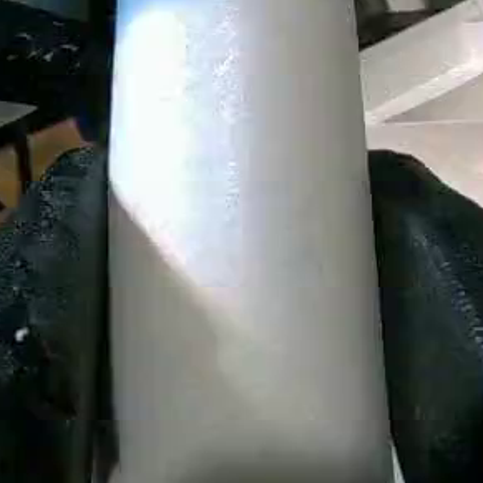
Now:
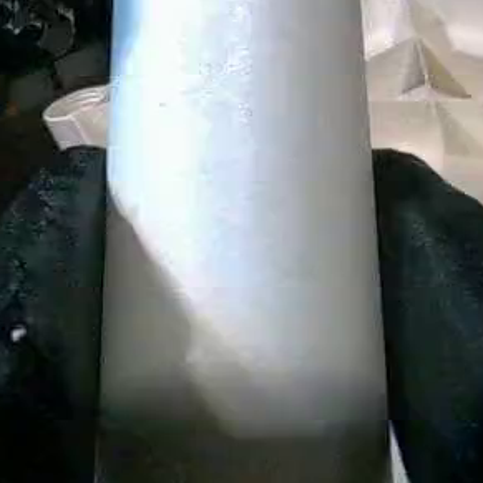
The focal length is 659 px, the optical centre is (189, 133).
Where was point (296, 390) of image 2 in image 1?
moved
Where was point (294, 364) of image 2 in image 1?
moved
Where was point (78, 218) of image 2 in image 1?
on the gripper
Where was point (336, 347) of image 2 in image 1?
moved
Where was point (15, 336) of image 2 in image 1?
on the gripper
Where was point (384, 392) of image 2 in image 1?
on the gripper
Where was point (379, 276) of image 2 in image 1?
on the gripper
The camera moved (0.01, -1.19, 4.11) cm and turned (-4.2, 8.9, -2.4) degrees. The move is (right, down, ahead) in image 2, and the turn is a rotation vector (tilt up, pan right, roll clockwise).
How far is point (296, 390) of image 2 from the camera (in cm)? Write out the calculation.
In image 1: it moved, so can't triangulate
Depth ≈ 7.6 cm
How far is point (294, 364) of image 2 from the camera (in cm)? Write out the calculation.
In image 1: it moved, so can't triangulate
Depth ≈ 7.7 cm
